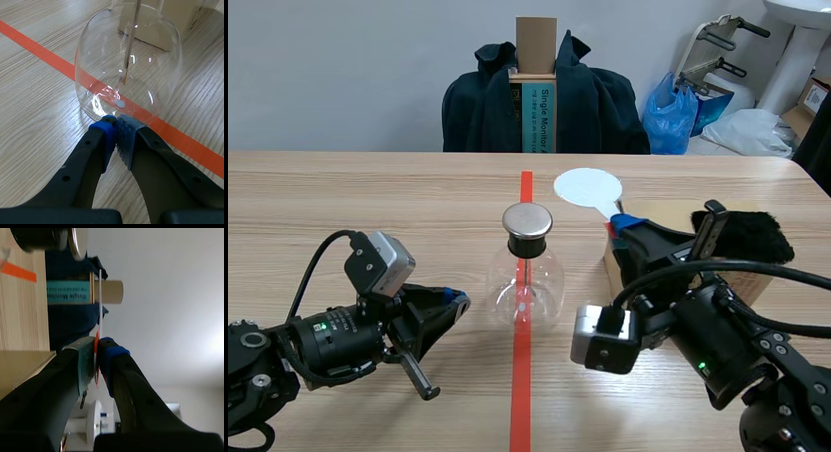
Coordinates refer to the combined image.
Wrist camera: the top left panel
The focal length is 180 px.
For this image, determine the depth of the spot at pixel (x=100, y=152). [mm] 96 millimetres
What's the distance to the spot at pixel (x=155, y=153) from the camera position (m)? 0.085 metres
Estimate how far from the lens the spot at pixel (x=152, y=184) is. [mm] 87 millimetres
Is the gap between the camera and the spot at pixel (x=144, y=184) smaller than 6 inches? yes
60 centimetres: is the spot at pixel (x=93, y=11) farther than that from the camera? no
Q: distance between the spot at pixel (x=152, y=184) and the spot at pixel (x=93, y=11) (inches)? 12.6 inches
